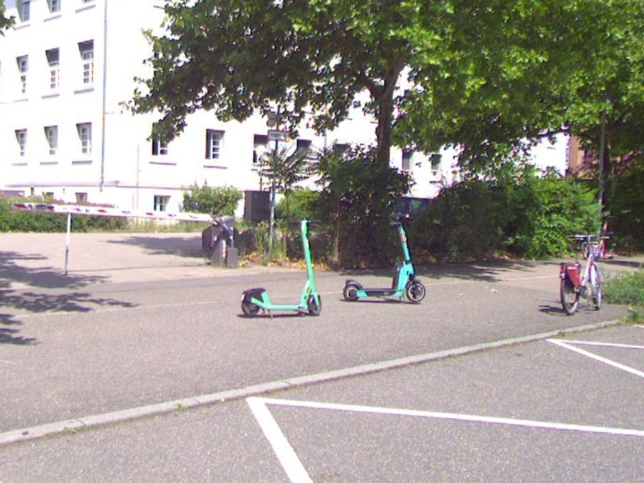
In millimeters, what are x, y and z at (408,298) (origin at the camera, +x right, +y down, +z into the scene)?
(1174, 786, 11995)

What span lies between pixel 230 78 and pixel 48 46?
18283 mm

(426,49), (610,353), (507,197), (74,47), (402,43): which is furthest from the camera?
(74,47)

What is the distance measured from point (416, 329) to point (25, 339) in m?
4.37

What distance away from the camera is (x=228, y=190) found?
31.7m

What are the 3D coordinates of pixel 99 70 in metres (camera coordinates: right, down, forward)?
(-8.73, -6.50, 30.51)

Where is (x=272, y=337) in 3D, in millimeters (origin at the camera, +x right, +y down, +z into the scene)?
(-508, 924, 8105)

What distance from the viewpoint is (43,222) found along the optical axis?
24445 millimetres

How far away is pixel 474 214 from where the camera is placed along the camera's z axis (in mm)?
19623

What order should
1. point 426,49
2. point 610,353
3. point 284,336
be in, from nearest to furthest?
point 284,336 → point 610,353 → point 426,49

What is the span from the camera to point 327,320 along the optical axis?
9.46 meters

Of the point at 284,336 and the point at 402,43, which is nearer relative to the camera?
the point at 284,336

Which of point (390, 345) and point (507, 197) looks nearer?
point (390, 345)

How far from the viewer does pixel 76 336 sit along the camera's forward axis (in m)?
7.36

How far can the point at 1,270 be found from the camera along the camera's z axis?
39.7ft

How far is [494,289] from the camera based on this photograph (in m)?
14.2

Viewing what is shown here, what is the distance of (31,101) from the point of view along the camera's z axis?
110ft

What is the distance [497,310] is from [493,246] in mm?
10020

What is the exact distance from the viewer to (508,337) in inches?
372

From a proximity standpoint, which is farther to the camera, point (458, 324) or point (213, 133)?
point (213, 133)

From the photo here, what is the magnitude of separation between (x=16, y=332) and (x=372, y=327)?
155 inches

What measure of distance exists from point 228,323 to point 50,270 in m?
5.03

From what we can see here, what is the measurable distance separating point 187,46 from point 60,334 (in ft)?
39.4
